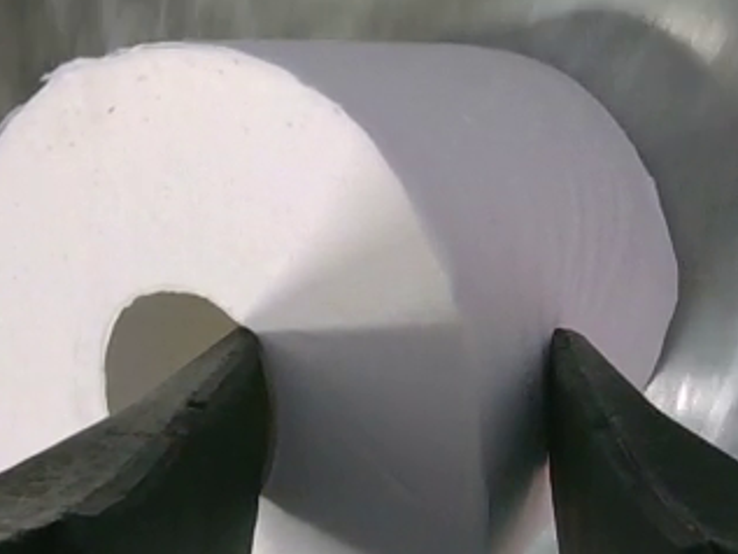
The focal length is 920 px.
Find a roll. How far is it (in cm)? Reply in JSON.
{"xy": [403, 212], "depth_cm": 11.7}
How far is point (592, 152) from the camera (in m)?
0.181
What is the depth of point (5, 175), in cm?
15.1
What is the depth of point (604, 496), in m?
0.091
